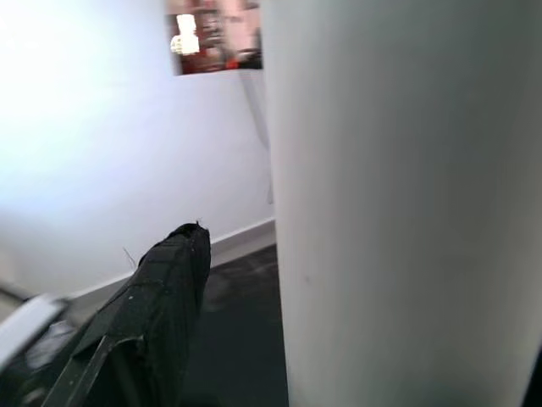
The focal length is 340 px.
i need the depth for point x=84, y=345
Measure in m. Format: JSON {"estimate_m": 0.062}
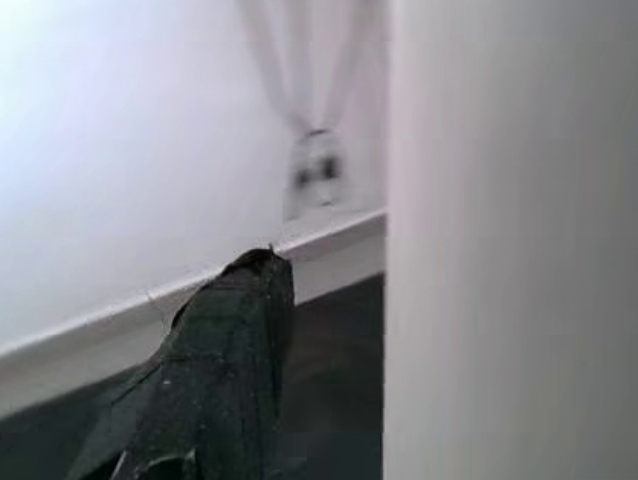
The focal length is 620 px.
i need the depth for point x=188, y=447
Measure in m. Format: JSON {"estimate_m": 0.065}
